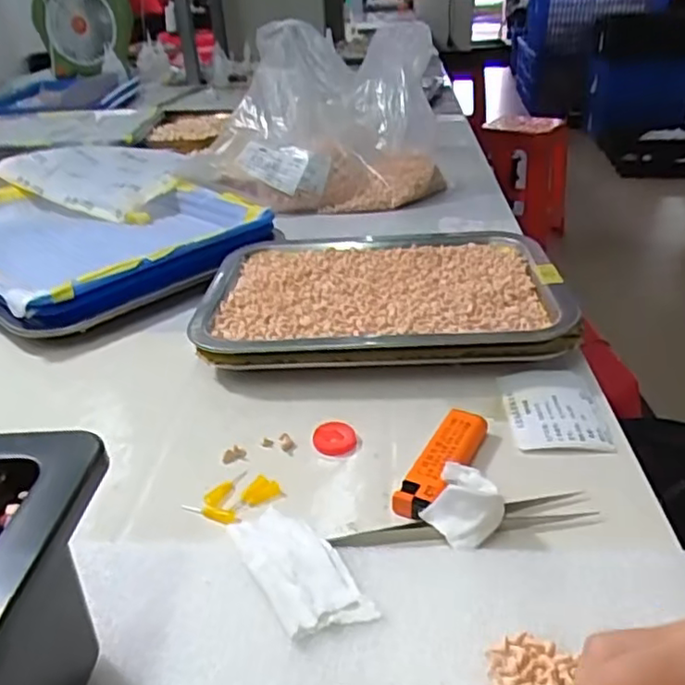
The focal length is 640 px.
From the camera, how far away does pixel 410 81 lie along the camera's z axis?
0.705 meters

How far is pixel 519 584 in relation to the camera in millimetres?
275

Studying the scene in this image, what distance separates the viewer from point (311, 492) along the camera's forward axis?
13.38 inches

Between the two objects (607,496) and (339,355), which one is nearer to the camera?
(607,496)

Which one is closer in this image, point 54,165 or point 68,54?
point 54,165

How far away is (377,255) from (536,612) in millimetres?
332

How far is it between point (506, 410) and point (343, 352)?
4.23 inches

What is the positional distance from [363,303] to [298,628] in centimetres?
25.4

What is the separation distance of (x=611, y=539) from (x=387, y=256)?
301mm

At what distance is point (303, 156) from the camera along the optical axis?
2.281 ft

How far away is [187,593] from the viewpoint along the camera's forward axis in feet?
0.915

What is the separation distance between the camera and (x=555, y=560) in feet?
0.940

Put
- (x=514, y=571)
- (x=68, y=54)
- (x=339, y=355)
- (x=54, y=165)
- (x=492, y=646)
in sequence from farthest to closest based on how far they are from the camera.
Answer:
(x=68, y=54), (x=54, y=165), (x=339, y=355), (x=514, y=571), (x=492, y=646)

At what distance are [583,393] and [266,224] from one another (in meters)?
0.333

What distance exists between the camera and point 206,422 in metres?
0.401

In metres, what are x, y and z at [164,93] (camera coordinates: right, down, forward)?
(-0.396, -0.555, 1.419)

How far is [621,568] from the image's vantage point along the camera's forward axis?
28.3 cm

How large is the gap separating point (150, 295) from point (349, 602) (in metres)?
0.331

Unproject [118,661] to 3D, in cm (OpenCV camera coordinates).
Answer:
(-8.9, 12.6, 25.3)

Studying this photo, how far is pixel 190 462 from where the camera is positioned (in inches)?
14.48

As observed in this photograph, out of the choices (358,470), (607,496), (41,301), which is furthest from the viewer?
(41,301)

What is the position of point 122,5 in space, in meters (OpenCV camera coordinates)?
(-0.501, -0.769, 1.455)

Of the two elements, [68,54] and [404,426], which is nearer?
[404,426]
